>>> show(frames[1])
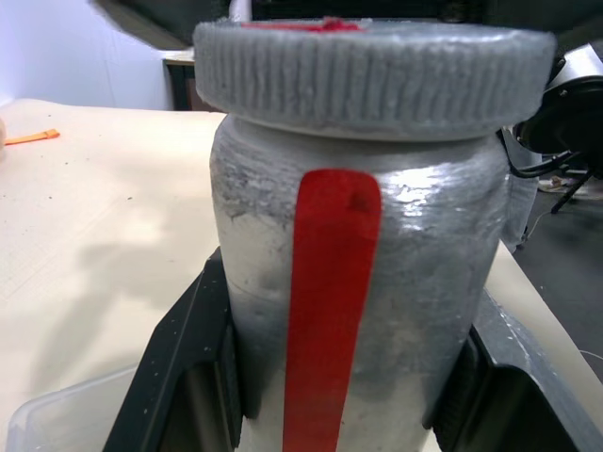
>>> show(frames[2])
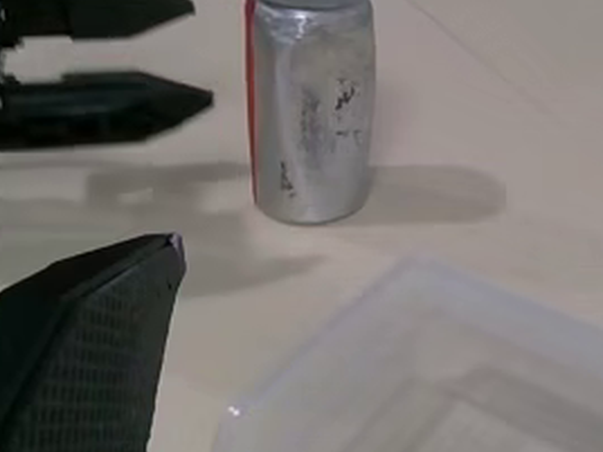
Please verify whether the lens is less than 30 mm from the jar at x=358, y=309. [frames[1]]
No.
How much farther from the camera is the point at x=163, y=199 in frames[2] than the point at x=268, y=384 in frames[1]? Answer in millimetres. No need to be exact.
366
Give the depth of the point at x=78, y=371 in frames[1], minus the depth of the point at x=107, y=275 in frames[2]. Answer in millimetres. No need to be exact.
137
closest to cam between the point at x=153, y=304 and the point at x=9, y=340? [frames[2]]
point at x=9, y=340
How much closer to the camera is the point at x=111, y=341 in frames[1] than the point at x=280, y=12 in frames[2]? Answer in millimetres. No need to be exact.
105
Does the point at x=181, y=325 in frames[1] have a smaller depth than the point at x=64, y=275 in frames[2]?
Yes.
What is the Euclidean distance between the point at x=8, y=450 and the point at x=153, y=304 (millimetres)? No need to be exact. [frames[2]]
33
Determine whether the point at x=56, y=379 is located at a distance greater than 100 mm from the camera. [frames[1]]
Yes.
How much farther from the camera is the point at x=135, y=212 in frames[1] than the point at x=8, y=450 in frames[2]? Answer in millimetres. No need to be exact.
322
